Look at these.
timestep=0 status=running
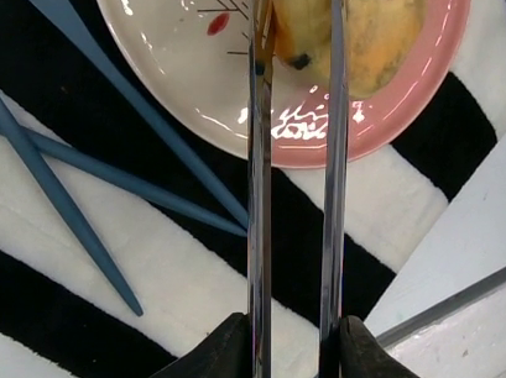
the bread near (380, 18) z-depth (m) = 0.204
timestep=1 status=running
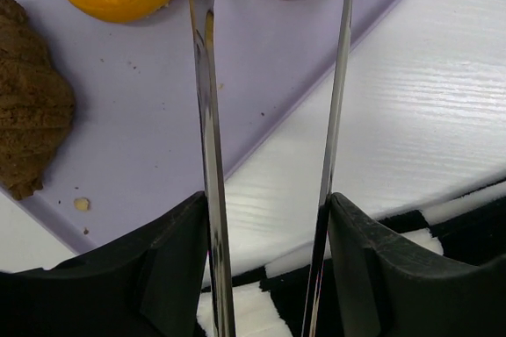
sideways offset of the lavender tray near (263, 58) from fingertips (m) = left 0.006
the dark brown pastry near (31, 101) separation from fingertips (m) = 0.155
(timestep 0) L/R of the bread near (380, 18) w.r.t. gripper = right
